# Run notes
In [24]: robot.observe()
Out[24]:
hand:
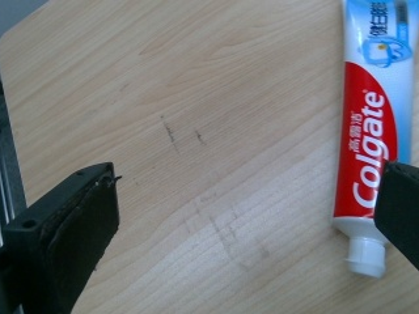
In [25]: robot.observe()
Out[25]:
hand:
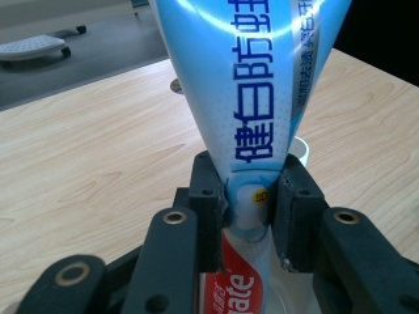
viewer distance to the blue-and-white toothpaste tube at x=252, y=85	7.6 cm
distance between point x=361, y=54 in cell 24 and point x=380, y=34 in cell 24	2.2 cm
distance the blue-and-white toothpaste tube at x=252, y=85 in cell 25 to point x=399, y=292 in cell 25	5.5 cm
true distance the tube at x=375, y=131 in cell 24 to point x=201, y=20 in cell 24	19.7 cm
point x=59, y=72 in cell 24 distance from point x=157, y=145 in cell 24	16.7 cm
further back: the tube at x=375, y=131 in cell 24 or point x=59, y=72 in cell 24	point x=59, y=72 in cell 24
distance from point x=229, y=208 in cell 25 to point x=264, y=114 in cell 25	3.2 cm
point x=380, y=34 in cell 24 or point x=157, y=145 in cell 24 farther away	point x=157, y=145 in cell 24
